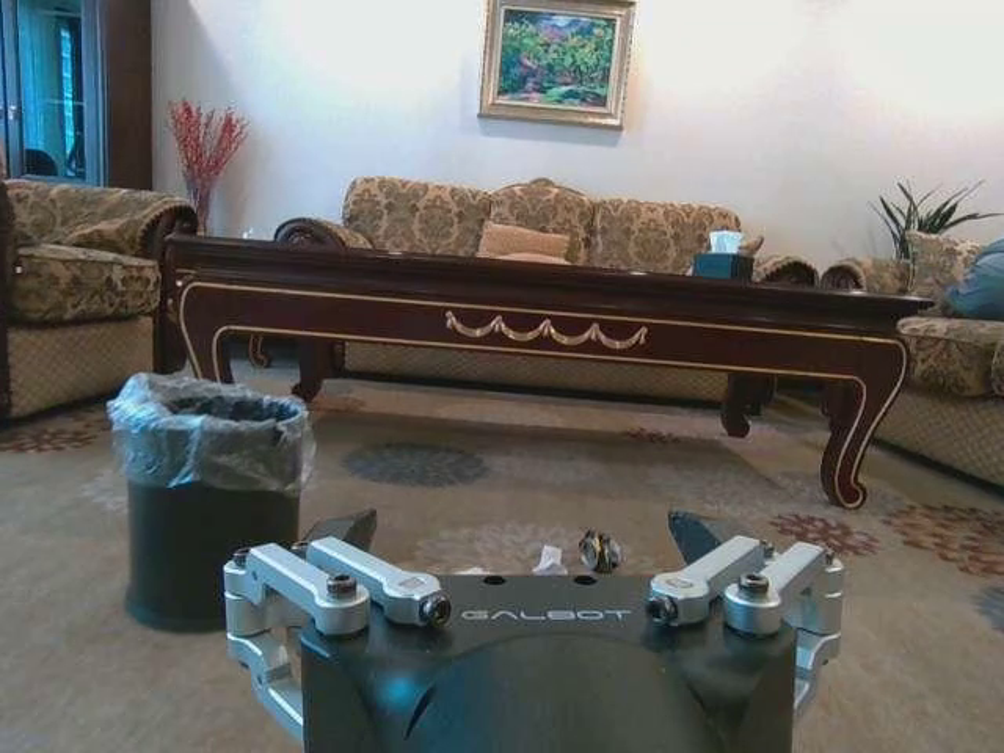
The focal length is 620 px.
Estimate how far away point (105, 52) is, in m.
2.981
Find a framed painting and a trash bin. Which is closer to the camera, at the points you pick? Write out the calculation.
Framed painting: at (556, 54), depth ≈ 331.5 cm
Trash bin: at (214, 455), depth ≈ 72.7 cm
Compare the depths: 72.7 < 331.5
Answer: trash bin
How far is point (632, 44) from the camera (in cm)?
330.7
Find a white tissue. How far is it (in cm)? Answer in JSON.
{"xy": [727, 242], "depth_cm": 170.5}
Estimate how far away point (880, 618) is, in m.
0.940
